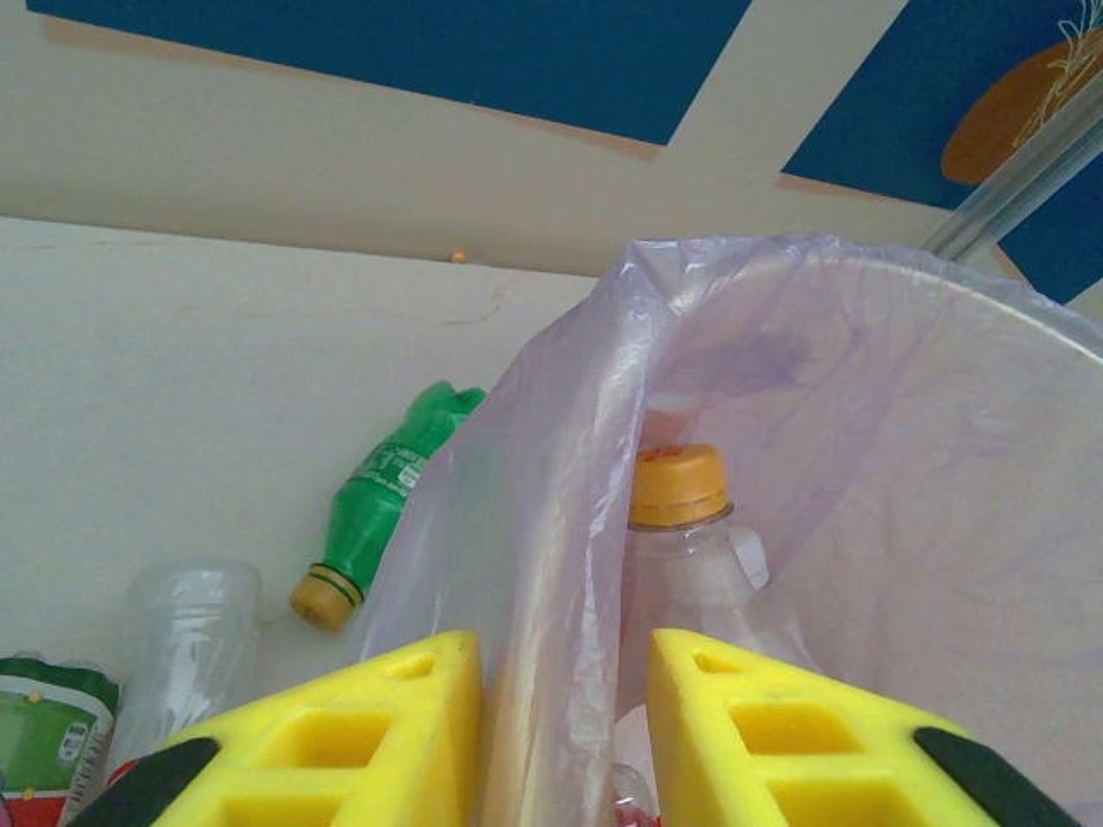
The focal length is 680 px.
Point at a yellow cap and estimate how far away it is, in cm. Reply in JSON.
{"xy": [679, 486], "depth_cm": 18.8}
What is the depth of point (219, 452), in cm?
39.0
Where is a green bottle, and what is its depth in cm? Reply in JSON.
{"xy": [366, 509], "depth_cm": 35.3}
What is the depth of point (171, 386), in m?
0.402
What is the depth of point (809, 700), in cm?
7.0
